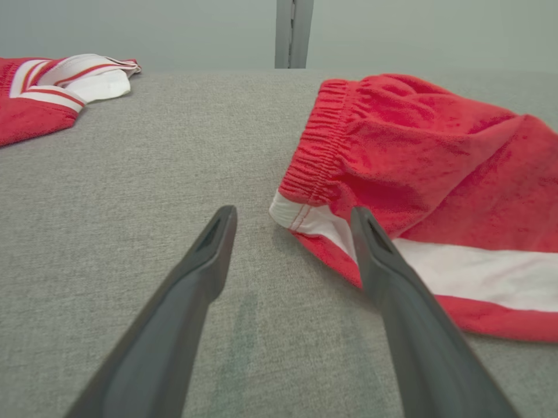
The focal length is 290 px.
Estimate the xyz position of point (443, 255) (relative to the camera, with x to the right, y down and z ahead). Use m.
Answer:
(0.091, 0.026, 0.154)

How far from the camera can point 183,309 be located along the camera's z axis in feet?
0.220

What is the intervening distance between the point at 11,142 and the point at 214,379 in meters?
0.233

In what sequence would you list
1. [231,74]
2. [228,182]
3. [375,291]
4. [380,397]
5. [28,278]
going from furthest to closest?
[231,74]
[228,182]
[28,278]
[380,397]
[375,291]

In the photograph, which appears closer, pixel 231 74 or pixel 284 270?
pixel 284 270

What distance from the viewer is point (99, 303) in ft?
0.447

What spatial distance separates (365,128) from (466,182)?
0.063 meters

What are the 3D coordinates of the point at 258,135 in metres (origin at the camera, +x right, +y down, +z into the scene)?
(-0.016, -0.061, 0.231)

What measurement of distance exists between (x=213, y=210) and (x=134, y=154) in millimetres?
82

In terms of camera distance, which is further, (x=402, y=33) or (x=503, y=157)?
(x=402, y=33)

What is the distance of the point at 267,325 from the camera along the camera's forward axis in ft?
0.445

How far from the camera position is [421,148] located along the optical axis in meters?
0.108

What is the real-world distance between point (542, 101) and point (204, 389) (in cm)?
47.8

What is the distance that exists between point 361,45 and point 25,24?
2.202 ft

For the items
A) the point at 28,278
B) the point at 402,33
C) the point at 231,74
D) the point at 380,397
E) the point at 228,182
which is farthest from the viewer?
the point at 402,33

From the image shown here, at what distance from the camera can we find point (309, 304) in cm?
14.3

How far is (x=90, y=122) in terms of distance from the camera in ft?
0.770

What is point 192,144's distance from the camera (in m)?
0.218

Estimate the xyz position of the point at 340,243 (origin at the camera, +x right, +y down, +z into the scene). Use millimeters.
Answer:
(31, 17, 141)

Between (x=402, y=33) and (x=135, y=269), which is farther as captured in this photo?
(x=402, y=33)

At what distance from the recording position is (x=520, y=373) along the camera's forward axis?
129 mm

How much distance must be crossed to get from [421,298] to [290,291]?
0.085 metres

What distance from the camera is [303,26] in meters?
0.589
